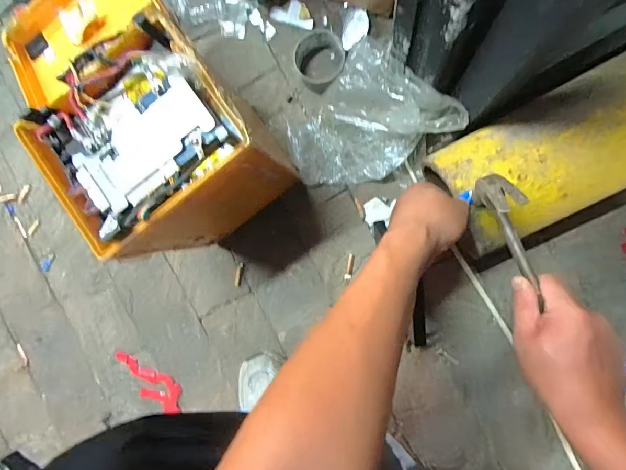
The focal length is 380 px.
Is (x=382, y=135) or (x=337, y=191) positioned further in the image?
(x=337, y=191)

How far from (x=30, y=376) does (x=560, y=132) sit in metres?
0.94

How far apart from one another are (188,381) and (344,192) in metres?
0.43

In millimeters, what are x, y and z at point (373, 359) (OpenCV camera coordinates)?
(41, 84, 261)

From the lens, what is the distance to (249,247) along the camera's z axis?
67.5 centimetres

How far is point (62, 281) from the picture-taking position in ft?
2.29

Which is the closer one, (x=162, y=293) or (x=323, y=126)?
(x=323, y=126)

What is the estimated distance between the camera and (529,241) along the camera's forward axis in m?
0.61

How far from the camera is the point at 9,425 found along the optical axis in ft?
2.32

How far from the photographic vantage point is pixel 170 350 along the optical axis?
0.68 metres

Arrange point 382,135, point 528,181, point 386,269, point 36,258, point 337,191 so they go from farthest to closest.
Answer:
point 36,258 > point 337,191 > point 382,135 > point 528,181 > point 386,269

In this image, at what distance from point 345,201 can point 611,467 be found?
44.7cm

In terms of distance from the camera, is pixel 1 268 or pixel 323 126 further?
pixel 1 268

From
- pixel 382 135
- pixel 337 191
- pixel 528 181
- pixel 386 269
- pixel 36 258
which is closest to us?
pixel 386 269

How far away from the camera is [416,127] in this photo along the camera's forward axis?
50.6cm

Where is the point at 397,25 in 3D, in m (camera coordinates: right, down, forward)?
(0.100, -0.246, 0.452)

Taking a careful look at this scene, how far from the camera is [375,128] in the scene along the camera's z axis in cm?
55.7

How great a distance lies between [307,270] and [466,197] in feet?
0.95

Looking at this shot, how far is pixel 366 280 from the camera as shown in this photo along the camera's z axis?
1.015 feet

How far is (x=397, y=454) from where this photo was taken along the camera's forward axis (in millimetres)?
628

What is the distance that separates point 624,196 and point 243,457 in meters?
0.63

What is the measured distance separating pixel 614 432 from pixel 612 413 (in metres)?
0.01

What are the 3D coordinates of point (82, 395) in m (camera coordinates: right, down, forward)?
(-0.429, 0.299, 0.715)
